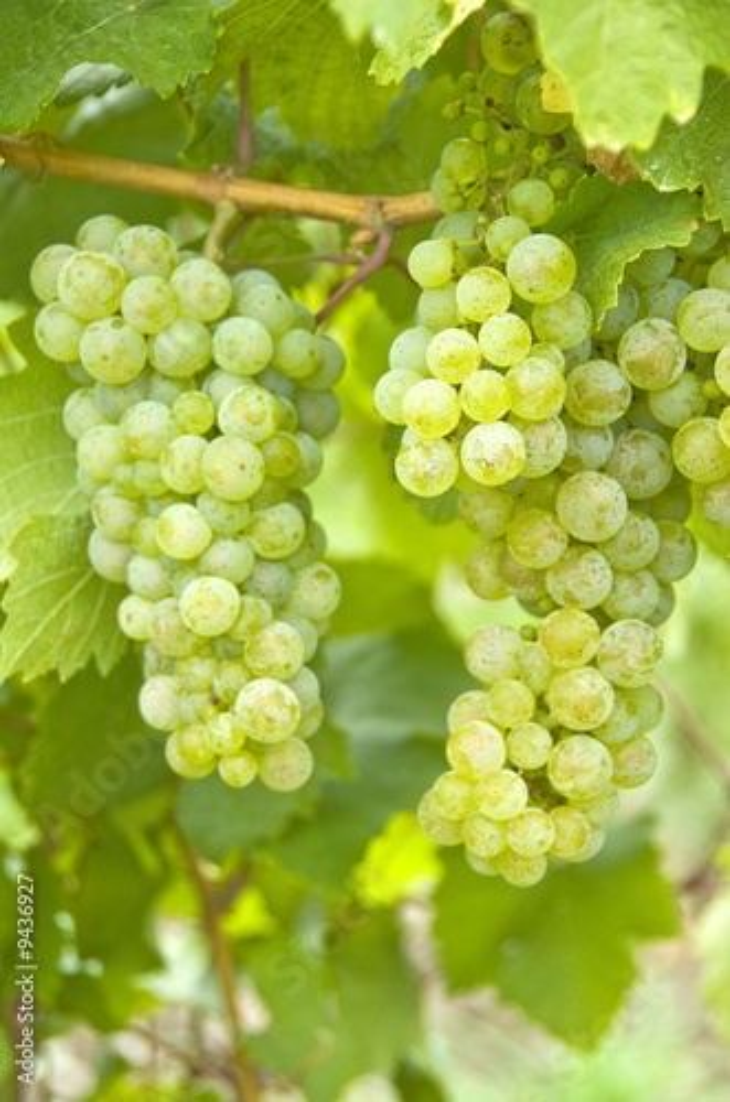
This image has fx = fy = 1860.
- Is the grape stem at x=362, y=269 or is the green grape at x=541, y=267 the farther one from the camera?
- The grape stem sits farther back.
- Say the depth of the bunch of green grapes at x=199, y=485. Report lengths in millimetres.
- Maybe 449 mm.
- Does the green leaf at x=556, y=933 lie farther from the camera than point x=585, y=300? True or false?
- true
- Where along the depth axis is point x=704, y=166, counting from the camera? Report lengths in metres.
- Roughly 0.413 m.
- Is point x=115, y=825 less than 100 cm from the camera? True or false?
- true
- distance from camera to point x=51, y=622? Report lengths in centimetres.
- Close to 48.9 cm.
